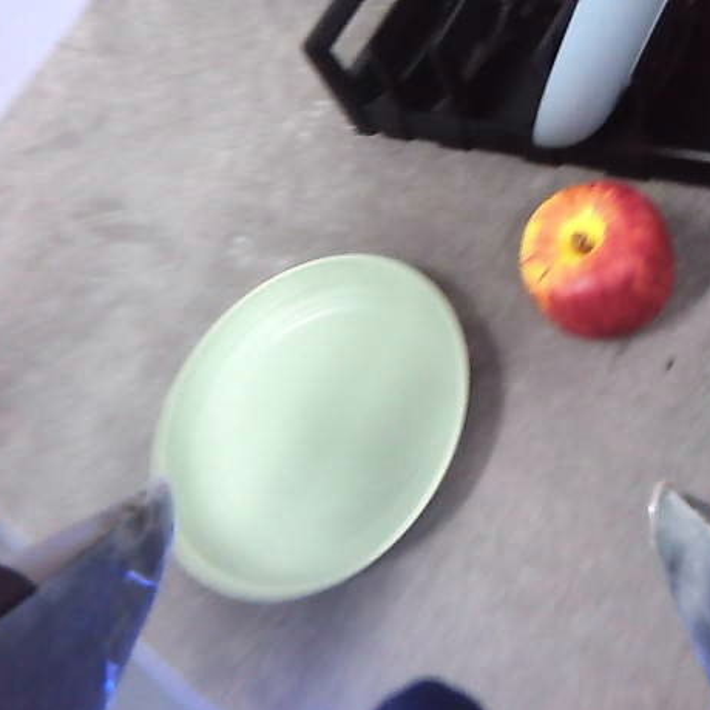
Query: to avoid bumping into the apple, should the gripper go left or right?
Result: left
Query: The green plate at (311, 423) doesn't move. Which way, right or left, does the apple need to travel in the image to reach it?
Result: left
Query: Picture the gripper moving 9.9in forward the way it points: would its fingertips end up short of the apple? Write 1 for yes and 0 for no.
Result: 0
